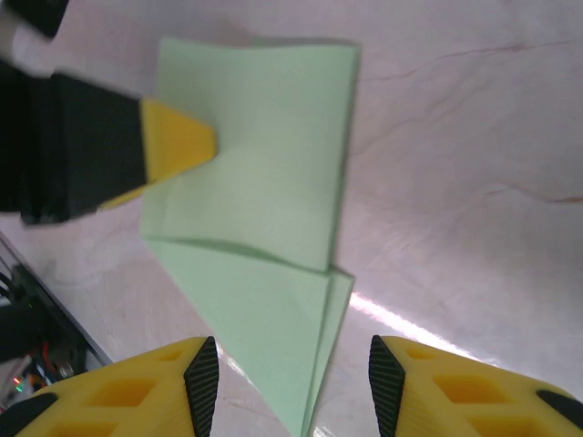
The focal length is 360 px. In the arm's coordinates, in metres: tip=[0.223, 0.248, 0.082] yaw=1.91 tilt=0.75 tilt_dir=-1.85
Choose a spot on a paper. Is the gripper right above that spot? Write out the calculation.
Paper: at (240, 228)
Spot straight below the gripper: (398, 294)
Error right in the picture ≈ -0.083 m
Error up in the picture ≈ 0.026 m
Picture right, in the arm's axes = (cos(yaw), sin(yaw)) = (cos(1.91), sin(1.91)) = (-0.333, 0.943)
Picture up, in the arm's axes = (-sin(yaw), cos(yaw)) = (-0.943, -0.333)
Move = error right × picture right + error up × picture up = -0.083 × (-0.333, 0.943) + 0.026 × (-0.943, -0.333) = (0.003, -0.087) m
Target = tip + move = (0.223, 0.248) + (0.003, -0.087) = (0.226, 0.161) m
Length of the move = √(0.003² + (-0.087)²) = 0.087 m
Lined up (within 0.02 m)? 0.087 ≥ 0.02, so no
